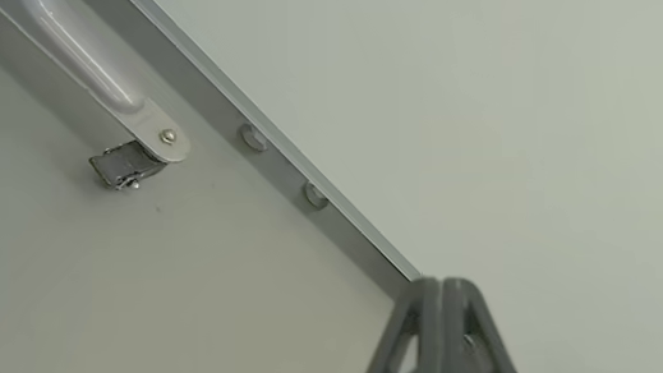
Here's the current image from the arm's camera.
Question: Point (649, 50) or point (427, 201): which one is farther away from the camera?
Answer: Point (427, 201) sits farther back.

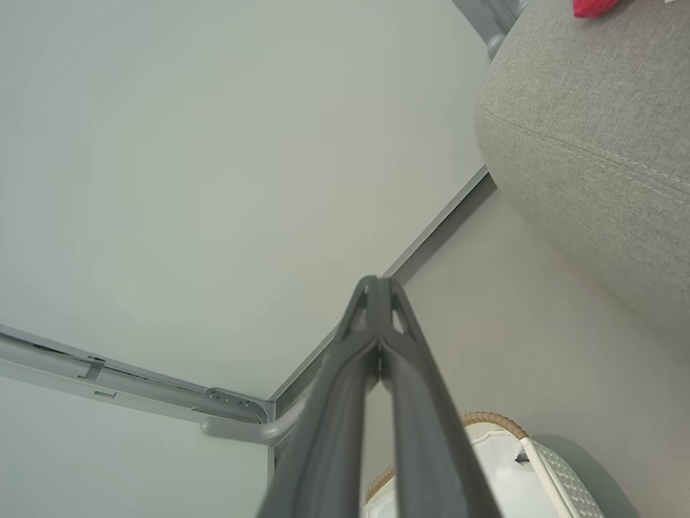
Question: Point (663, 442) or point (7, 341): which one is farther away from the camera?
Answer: Point (7, 341) sits farther back.

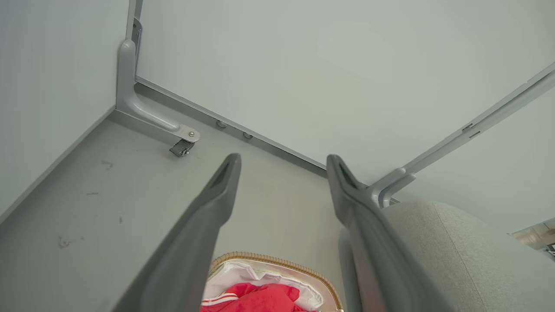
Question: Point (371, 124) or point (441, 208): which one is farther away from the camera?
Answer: Point (371, 124) sits farther back.

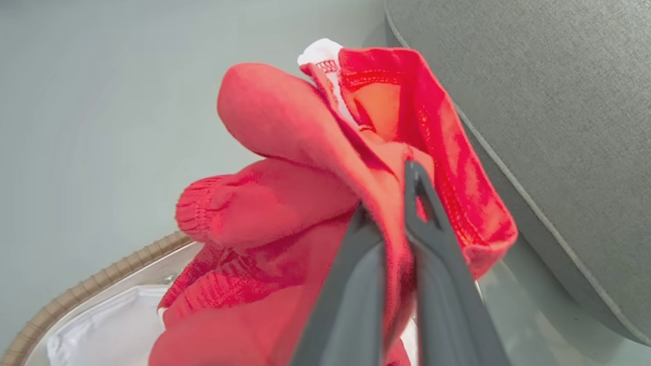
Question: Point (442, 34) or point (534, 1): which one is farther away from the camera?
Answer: Point (442, 34) sits farther back.

